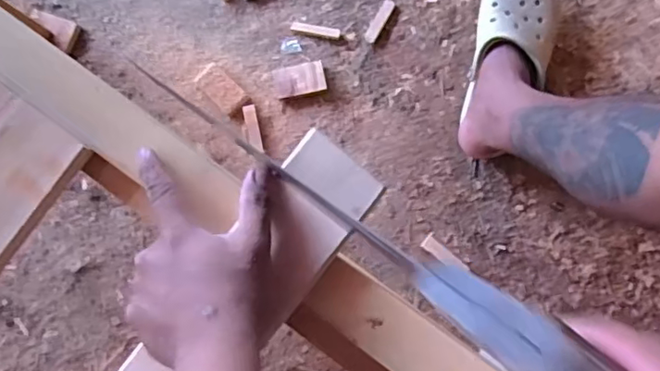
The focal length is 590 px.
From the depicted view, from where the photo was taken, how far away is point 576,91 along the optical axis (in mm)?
862

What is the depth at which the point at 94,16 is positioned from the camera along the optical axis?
0.989 m

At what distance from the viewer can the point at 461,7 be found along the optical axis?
905 mm

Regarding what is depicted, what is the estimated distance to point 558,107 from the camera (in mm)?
628

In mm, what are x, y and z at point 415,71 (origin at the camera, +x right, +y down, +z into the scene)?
(131, -173, 902)

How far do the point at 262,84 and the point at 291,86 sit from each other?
0.050 metres

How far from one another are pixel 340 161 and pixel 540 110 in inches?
12.28

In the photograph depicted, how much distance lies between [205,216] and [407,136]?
1.542ft

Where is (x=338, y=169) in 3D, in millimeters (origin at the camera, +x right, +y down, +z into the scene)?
(7, -12, 452)

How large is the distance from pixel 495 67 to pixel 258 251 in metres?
0.487

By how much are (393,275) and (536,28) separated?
0.405 meters

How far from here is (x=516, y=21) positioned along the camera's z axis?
0.818 metres

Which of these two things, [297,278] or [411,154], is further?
[411,154]

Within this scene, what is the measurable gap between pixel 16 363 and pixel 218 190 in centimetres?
61.5

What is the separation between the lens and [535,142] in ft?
2.096

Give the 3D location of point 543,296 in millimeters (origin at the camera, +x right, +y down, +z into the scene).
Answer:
(304, 158, 826)

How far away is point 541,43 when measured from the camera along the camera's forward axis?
82.7 cm

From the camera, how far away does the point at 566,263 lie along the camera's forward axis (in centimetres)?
83.8

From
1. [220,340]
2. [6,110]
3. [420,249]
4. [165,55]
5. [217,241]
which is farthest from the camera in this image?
[165,55]

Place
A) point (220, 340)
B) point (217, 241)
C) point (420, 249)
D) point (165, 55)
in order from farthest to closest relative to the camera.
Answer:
point (165, 55), point (420, 249), point (217, 241), point (220, 340)

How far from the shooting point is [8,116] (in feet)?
1.664

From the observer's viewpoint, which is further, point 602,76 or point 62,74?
point 602,76
